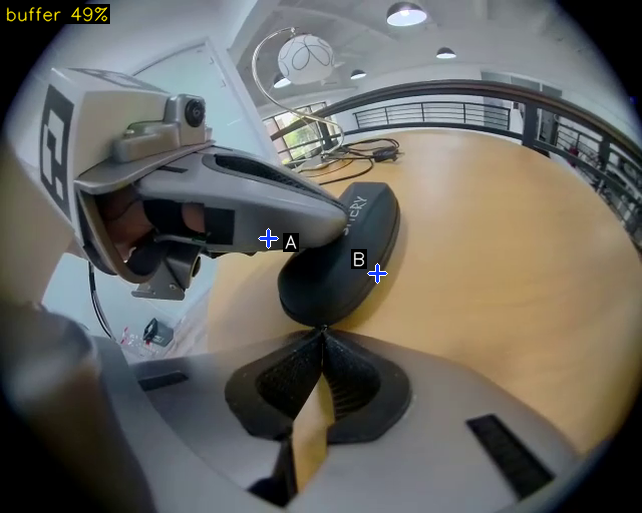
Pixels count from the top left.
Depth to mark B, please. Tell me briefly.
The camera's distance to mark B comes out to 0.100m.
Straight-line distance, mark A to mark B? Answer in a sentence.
The straight-line distance between mark A and mark B is 0.075m.
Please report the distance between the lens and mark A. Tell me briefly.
The distance between the lens and mark A is 0.089m.
